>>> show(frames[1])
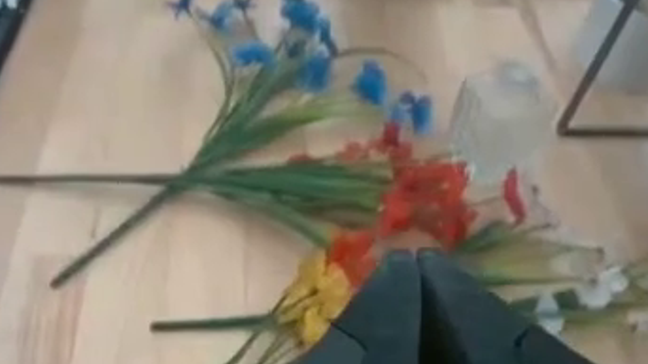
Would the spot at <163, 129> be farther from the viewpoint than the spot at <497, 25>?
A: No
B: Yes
A
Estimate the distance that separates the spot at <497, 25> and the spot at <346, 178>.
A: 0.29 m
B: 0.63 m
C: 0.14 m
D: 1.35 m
A
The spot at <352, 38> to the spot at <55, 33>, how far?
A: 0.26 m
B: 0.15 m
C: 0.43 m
A
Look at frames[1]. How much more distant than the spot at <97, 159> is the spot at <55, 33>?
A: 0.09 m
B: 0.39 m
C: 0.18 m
A
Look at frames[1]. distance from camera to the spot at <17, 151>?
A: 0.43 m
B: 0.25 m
A
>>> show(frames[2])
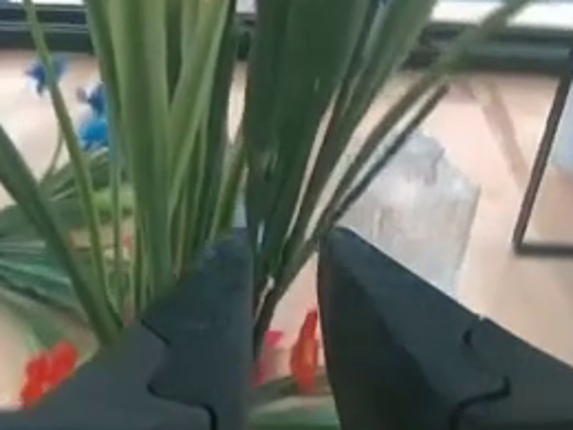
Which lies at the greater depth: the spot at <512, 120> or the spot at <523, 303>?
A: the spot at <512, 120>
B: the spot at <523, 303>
A
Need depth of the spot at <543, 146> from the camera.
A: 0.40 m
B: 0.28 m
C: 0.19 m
A
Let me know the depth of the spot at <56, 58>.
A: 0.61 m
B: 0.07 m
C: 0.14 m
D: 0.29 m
A
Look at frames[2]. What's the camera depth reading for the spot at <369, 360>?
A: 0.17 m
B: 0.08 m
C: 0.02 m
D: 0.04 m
B
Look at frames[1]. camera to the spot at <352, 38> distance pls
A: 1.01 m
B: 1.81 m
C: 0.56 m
C
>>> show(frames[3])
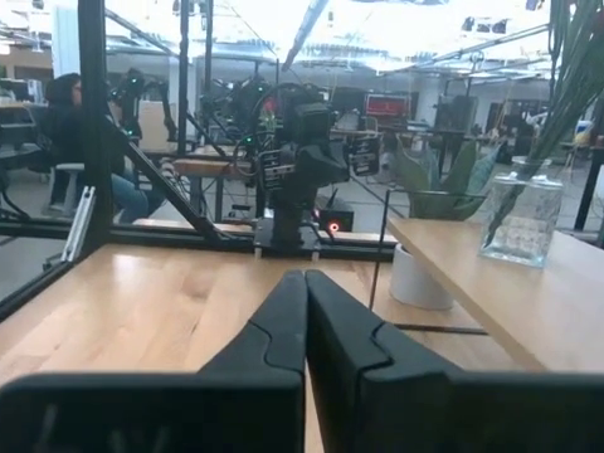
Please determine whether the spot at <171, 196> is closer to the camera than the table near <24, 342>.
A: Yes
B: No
B
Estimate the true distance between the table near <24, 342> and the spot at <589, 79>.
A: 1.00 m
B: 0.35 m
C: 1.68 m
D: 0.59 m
D
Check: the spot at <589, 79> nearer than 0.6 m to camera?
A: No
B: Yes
B
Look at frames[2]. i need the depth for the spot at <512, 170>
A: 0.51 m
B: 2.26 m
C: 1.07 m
A
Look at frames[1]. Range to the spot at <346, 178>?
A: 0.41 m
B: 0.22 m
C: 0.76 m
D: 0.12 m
A
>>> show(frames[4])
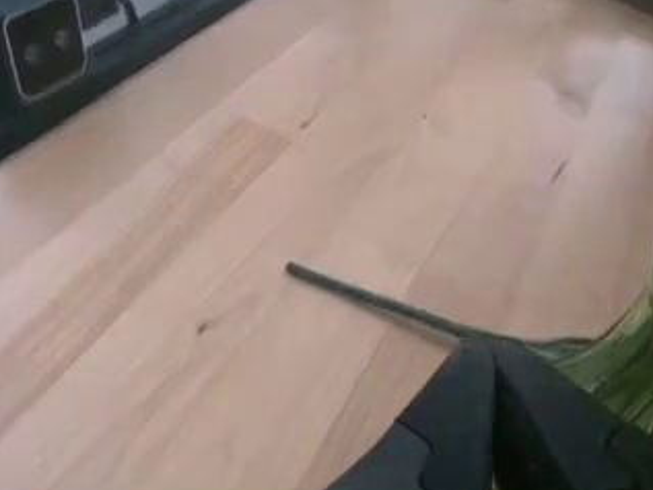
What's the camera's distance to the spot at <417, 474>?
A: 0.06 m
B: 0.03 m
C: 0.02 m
A
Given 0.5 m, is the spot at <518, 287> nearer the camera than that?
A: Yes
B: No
A
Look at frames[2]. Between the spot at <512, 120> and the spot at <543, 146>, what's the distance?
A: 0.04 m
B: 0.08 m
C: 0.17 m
C
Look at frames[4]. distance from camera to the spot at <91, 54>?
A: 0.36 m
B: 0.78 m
A
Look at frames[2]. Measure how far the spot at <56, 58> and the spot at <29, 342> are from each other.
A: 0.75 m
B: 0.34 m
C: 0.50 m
B
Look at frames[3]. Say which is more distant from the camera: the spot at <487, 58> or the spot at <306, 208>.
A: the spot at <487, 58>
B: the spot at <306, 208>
A
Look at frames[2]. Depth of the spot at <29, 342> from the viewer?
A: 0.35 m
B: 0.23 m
A
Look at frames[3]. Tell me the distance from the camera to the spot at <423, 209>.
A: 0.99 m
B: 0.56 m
B
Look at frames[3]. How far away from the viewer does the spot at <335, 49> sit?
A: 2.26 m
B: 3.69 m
B
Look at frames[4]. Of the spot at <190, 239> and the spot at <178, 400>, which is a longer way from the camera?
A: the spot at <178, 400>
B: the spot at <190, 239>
B
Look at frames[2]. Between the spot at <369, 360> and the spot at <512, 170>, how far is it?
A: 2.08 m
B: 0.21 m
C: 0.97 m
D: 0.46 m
D
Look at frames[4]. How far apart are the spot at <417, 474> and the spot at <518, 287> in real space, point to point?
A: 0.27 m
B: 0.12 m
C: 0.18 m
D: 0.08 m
A
